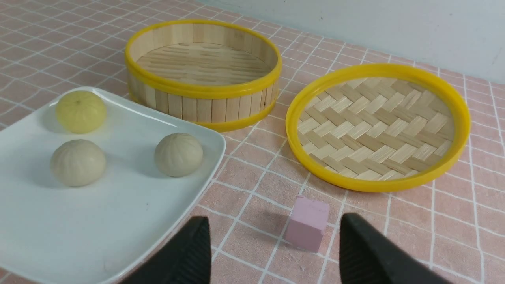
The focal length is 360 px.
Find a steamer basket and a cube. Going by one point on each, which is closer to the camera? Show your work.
Steamer basket: at (204, 64), depth ~ 56.7 cm
Cube: at (311, 210), depth ~ 34.3 cm
Comparison: 34.3 < 56.7
Closer to the camera: cube
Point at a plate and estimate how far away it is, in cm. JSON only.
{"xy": [81, 232], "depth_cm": 33.3}
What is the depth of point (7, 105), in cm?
47.4
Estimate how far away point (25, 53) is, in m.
0.588
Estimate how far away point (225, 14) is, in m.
0.819
